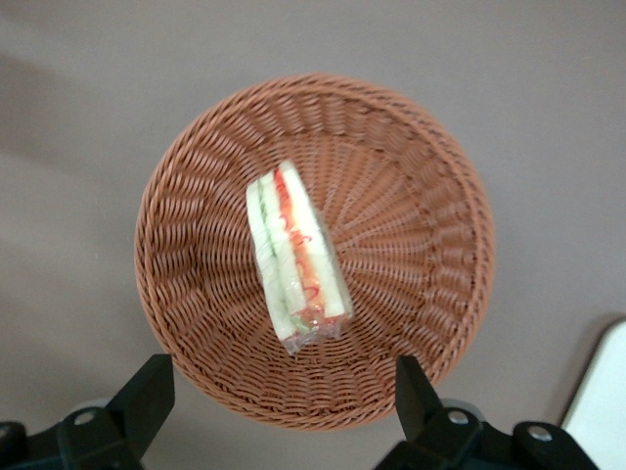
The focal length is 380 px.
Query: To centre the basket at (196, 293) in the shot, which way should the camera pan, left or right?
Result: left
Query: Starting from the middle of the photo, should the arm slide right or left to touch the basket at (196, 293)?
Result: left
